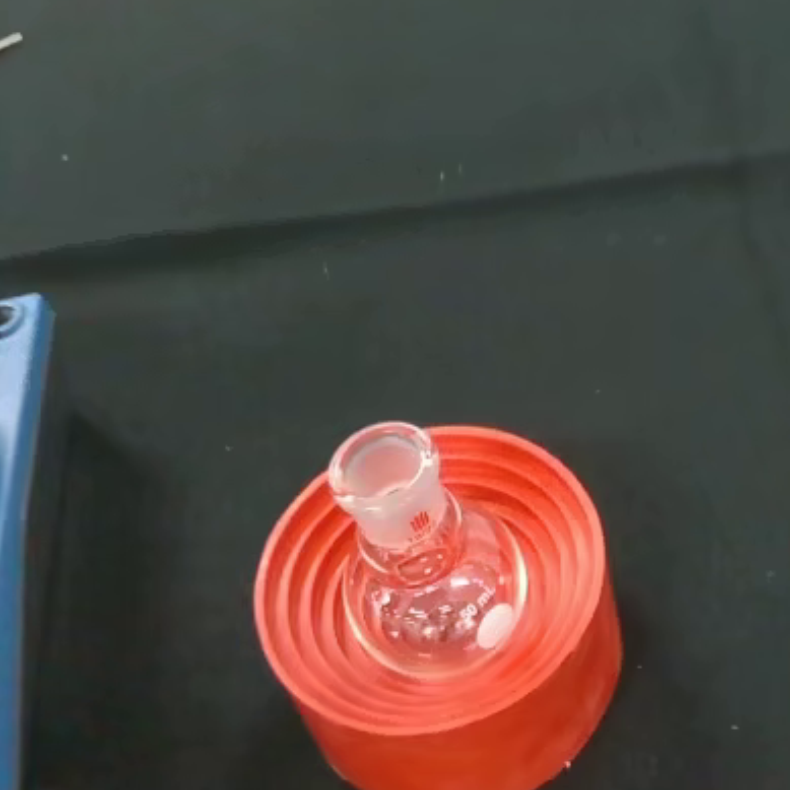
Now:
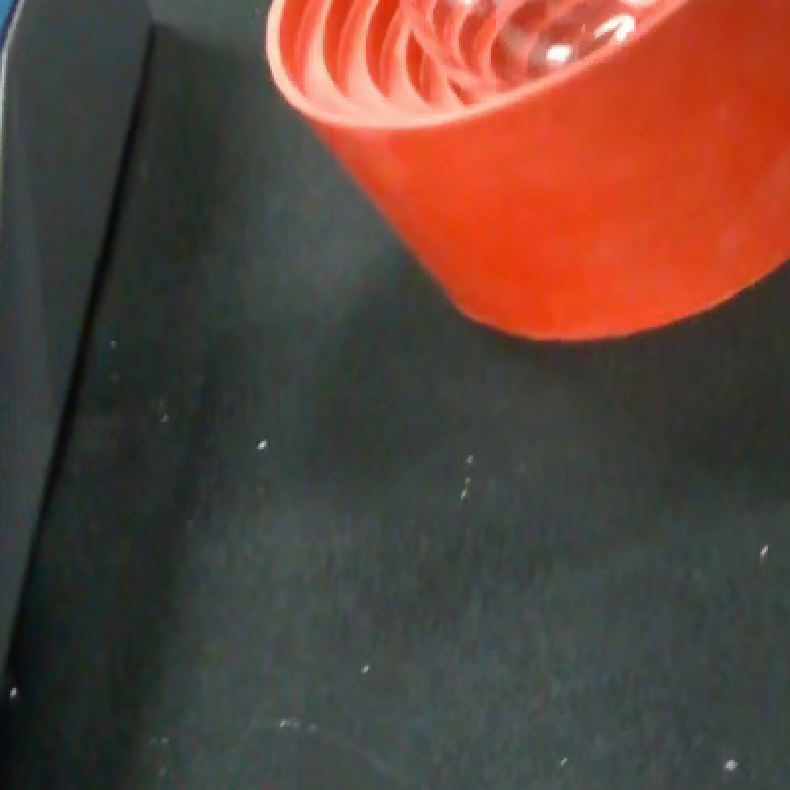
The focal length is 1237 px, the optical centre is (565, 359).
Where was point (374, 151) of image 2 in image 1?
[330, 726]
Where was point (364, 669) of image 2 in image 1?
out of view
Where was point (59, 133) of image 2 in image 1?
[34, 560]
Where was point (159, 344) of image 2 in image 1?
[94, 735]
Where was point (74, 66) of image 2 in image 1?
[41, 494]
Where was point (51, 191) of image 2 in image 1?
[31, 615]
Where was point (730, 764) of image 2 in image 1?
out of view
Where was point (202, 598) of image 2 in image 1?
out of view
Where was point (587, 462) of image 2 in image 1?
out of view
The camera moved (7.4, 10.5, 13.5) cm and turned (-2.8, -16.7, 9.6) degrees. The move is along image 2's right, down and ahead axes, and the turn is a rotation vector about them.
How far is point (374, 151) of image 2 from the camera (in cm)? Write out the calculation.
Match in image 1: (330, 726)
Lens distortion: small
With the camera's turn undone = (330, 726) rotated by (2.8, 16.7, -9.6) degrees = (751, 662)
Disparity in y = 662 - 151 = 511 px
Pixels from centre = 662 - 359 = 303 px
Depth = (focal length × move down - pixels from centre × move ahead) / disparity = (1237 × 10.5 - 303 × 13.5) / 511 = (12988.5 - 4090.5) / 511 = 8898 / 511 = 17.4 cm
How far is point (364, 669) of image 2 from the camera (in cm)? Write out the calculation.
Match in image 1: out of view, so can't triangulate
Depth ≈ 17.9 cm
